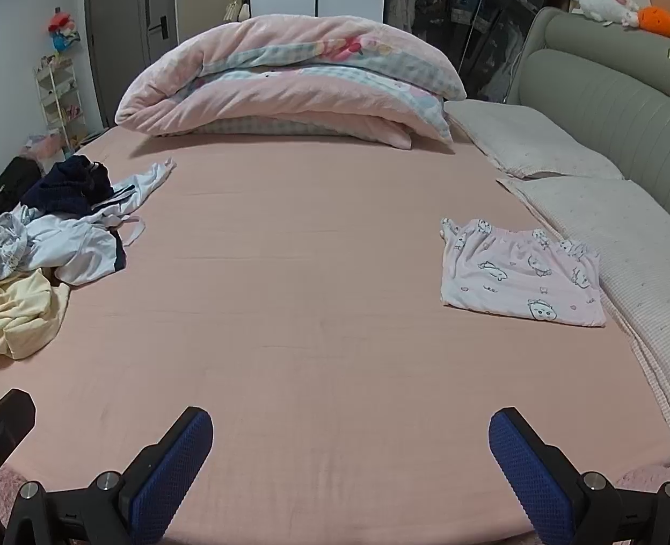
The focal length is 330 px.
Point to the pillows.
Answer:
(649, 273)

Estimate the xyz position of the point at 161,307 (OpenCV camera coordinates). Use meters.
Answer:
(-0.223, 0.039, 0.385)

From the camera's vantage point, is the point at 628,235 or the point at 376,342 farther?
the point at 628,235

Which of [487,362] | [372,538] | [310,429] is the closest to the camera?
[372,538]

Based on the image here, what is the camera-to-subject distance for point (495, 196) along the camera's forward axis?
0.602 m

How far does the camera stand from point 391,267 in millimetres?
434

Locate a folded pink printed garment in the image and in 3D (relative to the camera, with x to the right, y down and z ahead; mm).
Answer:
(521, 273), at (255, -5, 407)

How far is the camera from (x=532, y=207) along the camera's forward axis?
0.571 meters

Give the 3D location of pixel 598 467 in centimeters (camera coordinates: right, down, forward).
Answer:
(27.0, 19.0, 21.3)

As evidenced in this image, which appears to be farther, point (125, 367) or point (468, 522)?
point (125, 367)

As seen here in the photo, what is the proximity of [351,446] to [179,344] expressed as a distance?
220 mm

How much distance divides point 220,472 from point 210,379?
0.099 m

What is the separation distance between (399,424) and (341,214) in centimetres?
34.8

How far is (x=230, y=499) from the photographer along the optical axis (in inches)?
8.76

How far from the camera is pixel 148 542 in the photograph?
2.01 inches

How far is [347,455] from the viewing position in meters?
0.255

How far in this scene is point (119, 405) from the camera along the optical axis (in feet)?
0.924

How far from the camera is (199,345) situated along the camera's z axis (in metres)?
0.342

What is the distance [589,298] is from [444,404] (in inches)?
11.05
